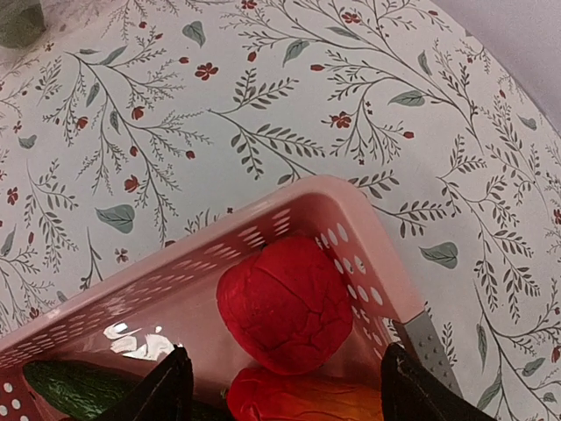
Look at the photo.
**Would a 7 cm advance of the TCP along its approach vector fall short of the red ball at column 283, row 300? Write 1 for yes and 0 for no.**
0

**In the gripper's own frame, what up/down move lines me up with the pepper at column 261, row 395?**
down 5.5 cm

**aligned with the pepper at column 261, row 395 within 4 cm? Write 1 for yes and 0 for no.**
0

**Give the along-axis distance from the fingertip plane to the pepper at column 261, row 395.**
1.7 cm

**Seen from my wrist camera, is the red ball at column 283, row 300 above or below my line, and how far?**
up 0.4 cm

